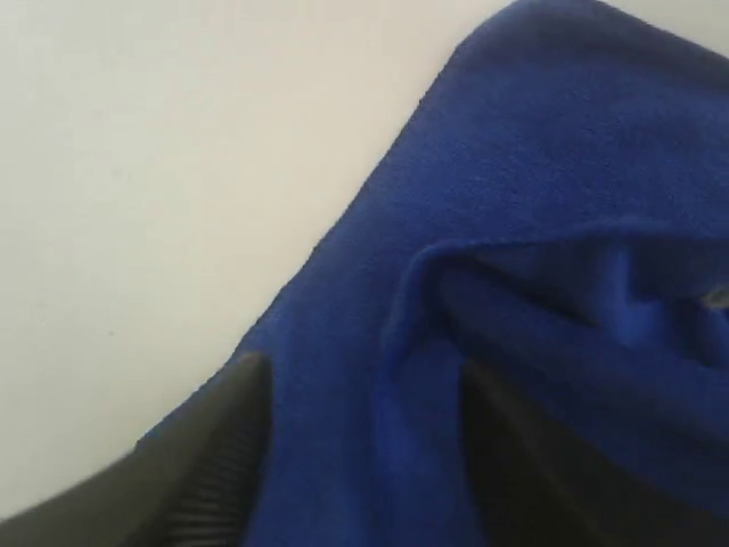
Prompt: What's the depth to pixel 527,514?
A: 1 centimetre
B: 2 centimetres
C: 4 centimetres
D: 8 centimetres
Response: D

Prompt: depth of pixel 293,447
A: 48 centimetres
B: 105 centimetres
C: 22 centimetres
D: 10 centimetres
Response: C

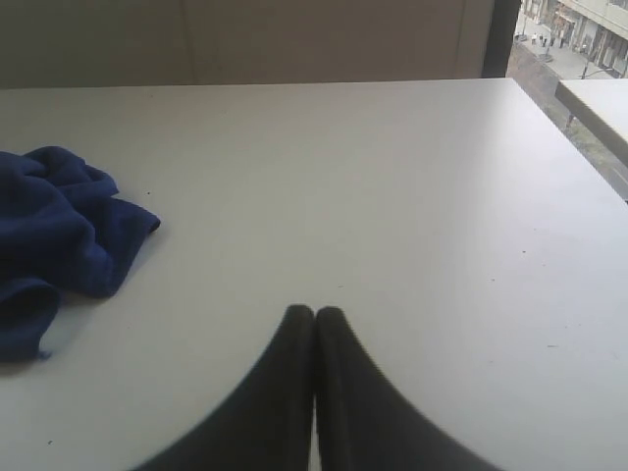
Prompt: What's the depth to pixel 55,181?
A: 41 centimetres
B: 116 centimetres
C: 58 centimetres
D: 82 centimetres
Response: A

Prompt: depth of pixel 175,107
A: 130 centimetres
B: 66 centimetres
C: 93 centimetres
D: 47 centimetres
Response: B

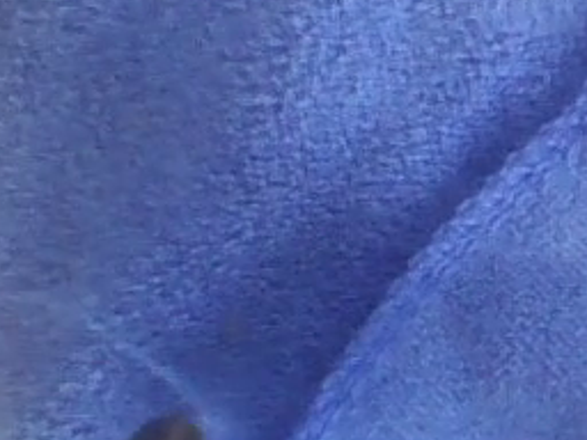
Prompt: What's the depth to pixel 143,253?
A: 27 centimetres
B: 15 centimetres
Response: B

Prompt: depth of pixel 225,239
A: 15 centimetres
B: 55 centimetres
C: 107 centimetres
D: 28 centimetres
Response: A

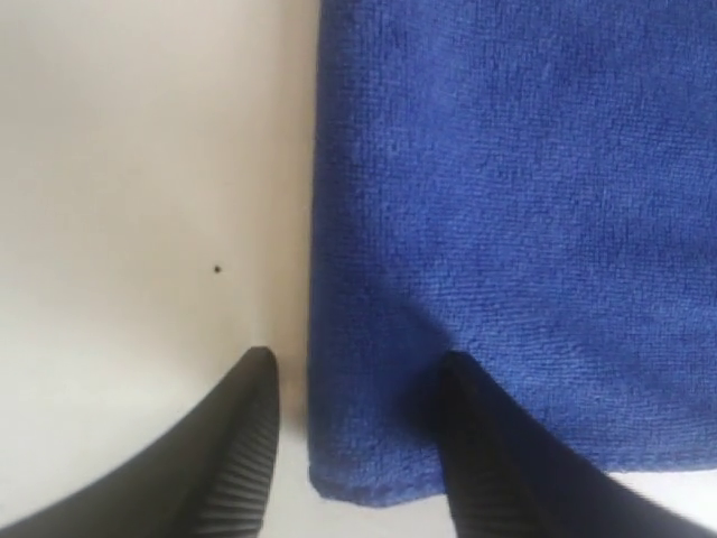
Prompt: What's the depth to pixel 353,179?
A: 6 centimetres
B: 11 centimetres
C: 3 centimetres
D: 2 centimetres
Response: B

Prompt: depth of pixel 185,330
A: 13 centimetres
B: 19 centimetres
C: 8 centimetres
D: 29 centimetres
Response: A

